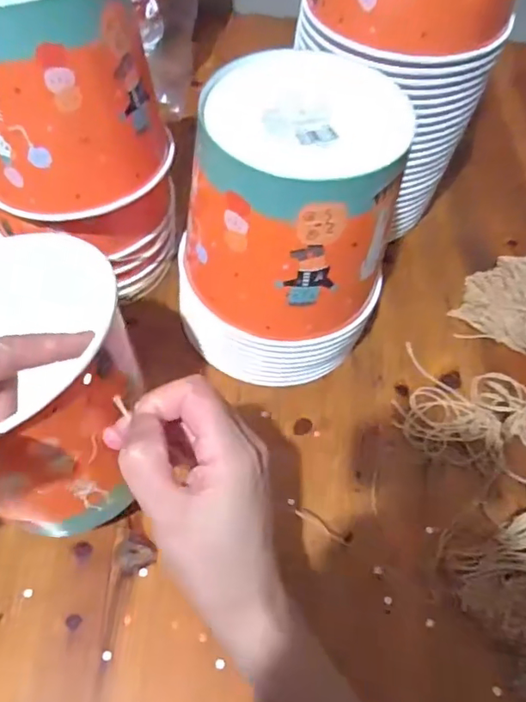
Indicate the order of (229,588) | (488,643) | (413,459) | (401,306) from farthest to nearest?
(401,306) → (413,459) → (488,643) → (229,588)

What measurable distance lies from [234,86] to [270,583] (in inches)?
11.75

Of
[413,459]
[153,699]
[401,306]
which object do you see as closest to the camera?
[153,699]

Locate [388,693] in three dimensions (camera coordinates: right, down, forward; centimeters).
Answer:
(8.2, 22.6, 34.6)

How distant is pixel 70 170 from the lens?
1.227ft

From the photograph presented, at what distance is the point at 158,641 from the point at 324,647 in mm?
113

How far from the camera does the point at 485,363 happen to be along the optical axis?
0.495 meters

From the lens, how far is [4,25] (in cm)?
30.0

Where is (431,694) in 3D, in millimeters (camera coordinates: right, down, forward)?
(109, 224, 345)

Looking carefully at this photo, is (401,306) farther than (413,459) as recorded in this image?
Yes

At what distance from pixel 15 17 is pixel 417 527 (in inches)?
16.74

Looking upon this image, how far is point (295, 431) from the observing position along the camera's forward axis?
434 mm

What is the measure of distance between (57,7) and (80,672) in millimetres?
410

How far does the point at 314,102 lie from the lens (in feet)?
1.145

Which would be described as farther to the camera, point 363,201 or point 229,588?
point 363,201

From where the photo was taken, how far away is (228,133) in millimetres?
324

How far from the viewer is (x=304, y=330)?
38.8 centimetres

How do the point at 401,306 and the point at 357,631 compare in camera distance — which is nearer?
the point at 357,631

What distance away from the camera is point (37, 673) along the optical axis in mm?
320

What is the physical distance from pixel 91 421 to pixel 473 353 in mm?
358

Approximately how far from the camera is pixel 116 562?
0.363 metres

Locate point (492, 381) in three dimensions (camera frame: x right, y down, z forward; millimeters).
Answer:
(196, 27, 470)

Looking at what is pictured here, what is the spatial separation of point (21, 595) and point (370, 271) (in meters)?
0.329
